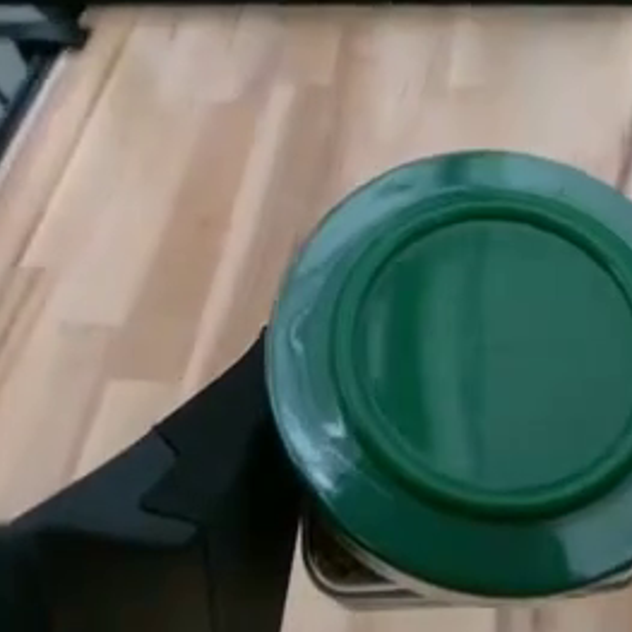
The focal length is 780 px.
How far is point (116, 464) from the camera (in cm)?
6.8
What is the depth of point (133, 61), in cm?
61.7
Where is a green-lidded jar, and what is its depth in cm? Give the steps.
Position in the image: (491, 366)
Edge pixels: (459, 153), (534, 603)
Span in pixels = sqrt((534 - 459)^2 + (603 - 153)^2) = 456 px
Real span: about 4.3 cm
Depth = focal length * real span / span in pixels = 780 * 4.3 / 456 = 7.4 cm
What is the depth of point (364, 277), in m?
0.075
